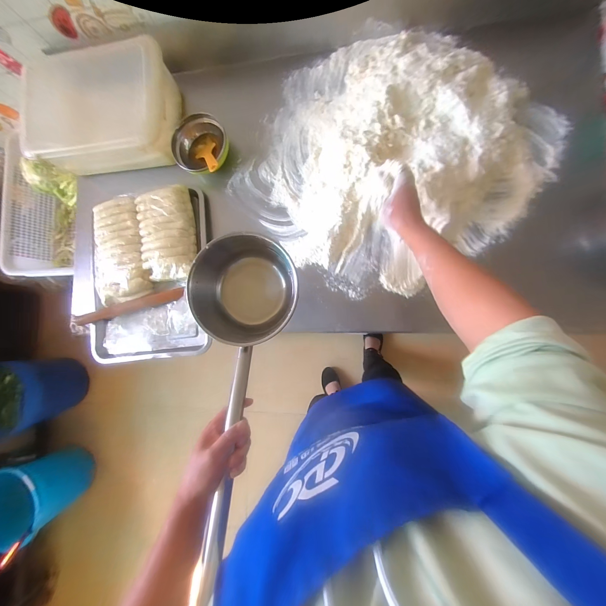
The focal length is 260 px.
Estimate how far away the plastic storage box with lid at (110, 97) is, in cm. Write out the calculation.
Edge pixels: (21, 105), (181, 105)
Real span ≈ 38.2 cm
Apparent span = 181 - 21 = 160 px
Distance = focal length · real span / apparent span = 260 · 38.2 / 160 = 62.1 cm
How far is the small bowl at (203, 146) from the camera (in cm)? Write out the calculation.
Edge pixels: (199, 112), (199, 173)
Real span ≈ 14.8 cm
Apparent span = 173 - 112 = 61 px
Distance = focal length · real span / apparent span = 260 · 14.8 / 61 = 63.1 cm
